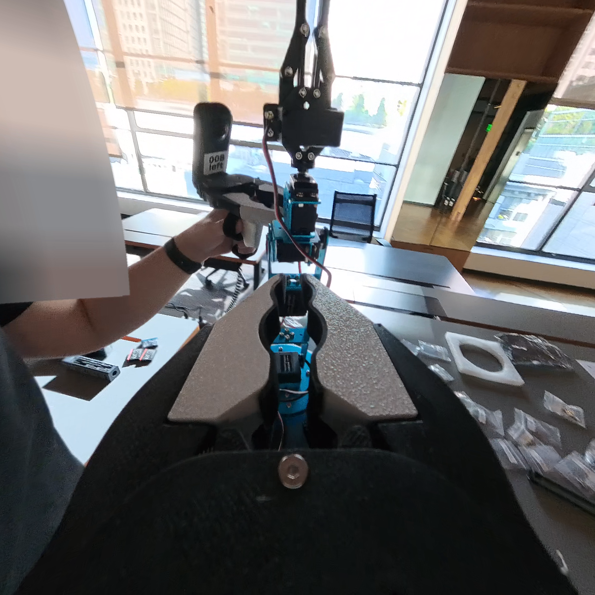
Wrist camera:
the spot at pixel (246, 177) → the black bar @ (90, 367) length = 2.7 feet
the black bar @ (90, 367) camera distance = 2.6 feet
camera-nearest of the spot at pixel (422, 161) and the spot at pixel (292, 221) = the spot at pixel (292, 221)
the spot at pixel (246, 177) vs the spot at pixel (474, 152) farther = the spot at pixel (474, 152)
measured depth of the spot at pixel (220, 106) = 1.0 feet
the spot at pixel (169, 198) z distance from camera = 12.7 feet
